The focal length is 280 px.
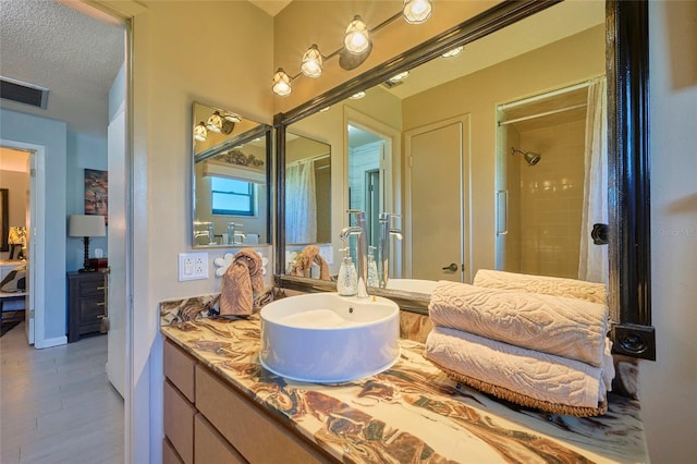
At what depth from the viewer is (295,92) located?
5.06ft

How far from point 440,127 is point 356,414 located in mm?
955

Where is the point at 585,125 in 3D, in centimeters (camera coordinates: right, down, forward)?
(63, -28, 75)

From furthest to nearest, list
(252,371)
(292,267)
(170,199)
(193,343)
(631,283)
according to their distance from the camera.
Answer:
(292,267), (170,199), (193,343), (252,371), (631,283)

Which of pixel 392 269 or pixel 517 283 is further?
pixel 392 269

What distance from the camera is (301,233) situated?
1.59 meters

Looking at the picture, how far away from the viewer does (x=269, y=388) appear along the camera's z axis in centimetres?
72

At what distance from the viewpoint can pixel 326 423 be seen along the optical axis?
0.58m

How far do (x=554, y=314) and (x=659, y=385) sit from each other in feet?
1.00

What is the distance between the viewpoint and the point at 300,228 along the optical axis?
5.23ft

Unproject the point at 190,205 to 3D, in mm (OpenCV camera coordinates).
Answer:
(-735, -124, 1320)

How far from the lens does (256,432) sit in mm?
711

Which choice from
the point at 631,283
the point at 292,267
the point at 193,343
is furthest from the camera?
the point at 292,267

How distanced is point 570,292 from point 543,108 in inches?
20.6

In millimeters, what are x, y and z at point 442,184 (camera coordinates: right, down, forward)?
(353, -177, 1066)

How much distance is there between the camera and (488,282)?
860 mm

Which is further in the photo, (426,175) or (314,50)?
(314,50)

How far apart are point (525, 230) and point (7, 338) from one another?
521 centimetres

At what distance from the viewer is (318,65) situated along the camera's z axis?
1.34 metres

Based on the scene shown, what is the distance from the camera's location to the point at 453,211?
103 centimetres

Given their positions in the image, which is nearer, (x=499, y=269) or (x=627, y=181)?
(x=627, y=181)

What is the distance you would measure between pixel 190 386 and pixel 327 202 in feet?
3.17

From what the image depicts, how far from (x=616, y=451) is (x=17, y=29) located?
312cm
